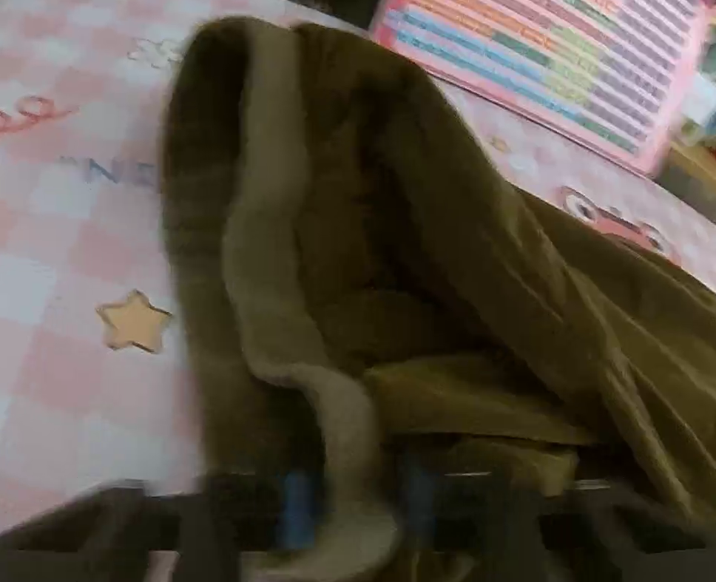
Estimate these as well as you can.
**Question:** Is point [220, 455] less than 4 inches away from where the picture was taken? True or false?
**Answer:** false

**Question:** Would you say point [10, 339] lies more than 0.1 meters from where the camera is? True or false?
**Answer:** true

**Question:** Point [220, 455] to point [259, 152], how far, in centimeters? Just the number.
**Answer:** 10.0

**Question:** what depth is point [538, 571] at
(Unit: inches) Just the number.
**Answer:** 2.5

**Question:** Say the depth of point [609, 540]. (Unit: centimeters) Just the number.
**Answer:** 6.9

